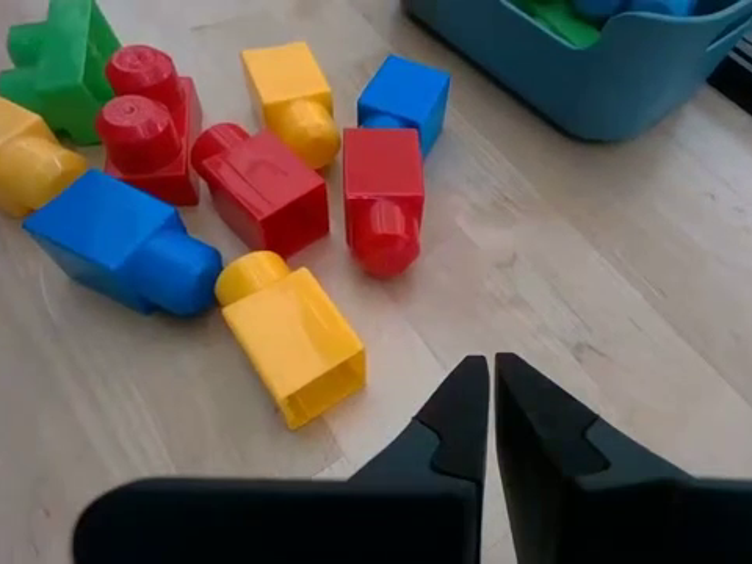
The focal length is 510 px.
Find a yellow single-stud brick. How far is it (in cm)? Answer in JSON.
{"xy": [3, 162], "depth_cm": 18.5}
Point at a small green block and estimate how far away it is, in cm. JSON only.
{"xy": [63, 47], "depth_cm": 21.4}
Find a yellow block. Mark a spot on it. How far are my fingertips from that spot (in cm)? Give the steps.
Where the fingertips would meet: pixel (489, 372), depth ≈ 10.9 cm
Yellow block: pixel (289, 86), depth ≈ 22.0 cm
Ahead = object depth − fingertip depth = 22.0 − 10.9 = 11.1 cm
Right of the fingertips ≈ -7.7 cm
Down from the fingertips ≈ -10.5 cm
Total distance = √(ahead² + right² + down²) = √(11.1² + (-7.7)² + (-10.5)²) = 17.1 cm
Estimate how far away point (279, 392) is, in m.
0.15
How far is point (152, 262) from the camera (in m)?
0.17
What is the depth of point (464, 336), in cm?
20.2
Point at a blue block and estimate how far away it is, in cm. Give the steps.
Location: (112, 234)
Edge pixels: (48, 205), (211, 287)
Size in pixels = √((211 − 48)² + (287 − 205)²) = 182 px
Physical size ≈ 6.2 cm
Distance = focal length × physical size / size in pixels = 510 × 6.2 / 182 = 17.4 cm
